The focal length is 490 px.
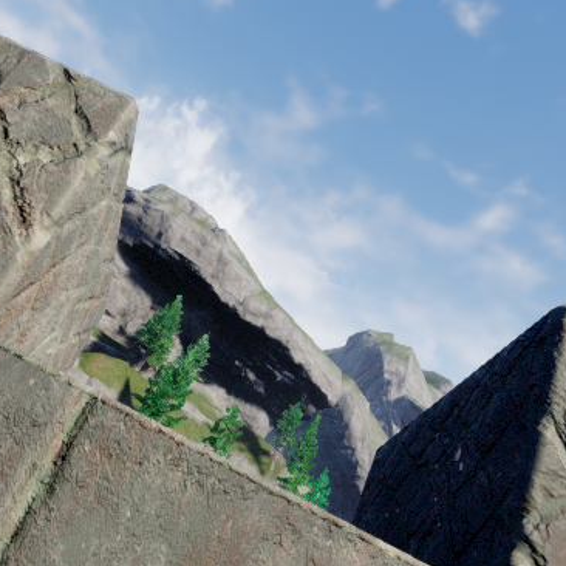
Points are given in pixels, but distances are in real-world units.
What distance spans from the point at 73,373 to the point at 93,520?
6062 centimetres

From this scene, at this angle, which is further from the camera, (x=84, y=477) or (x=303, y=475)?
(x=303, y=475)

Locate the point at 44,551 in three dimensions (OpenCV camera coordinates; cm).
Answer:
(-47, 52, 94)

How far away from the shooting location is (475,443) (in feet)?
6.26

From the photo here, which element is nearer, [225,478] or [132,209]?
[225,478]

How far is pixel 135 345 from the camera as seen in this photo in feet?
246

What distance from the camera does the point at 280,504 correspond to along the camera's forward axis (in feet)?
3.49

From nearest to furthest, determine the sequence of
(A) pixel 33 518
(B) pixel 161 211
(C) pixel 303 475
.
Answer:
(A) pixel 33 518 → (C) pixel 303 475 → (B) pixel 161 211

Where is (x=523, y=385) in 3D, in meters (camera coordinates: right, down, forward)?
(0.79, 0.34, 1.80)

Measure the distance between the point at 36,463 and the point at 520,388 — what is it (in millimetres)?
1540

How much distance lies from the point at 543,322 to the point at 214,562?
1.41 metres

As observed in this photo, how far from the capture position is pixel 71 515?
966 millimetres

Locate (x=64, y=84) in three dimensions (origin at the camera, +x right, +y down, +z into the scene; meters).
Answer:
(-0.80, -0.72, 1.67)

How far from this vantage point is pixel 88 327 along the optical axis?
2464 mm

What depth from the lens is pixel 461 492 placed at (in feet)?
6.06

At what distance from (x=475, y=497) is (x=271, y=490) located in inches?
38.7

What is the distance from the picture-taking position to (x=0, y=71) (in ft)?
5.36

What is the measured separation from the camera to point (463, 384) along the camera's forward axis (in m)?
2.20

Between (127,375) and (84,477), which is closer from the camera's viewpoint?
(84,477)

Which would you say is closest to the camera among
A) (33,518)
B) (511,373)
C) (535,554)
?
(33,518)

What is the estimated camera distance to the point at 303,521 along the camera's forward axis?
1065 millimetres

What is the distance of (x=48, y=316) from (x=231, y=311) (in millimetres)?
76880

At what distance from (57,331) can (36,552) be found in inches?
48.9
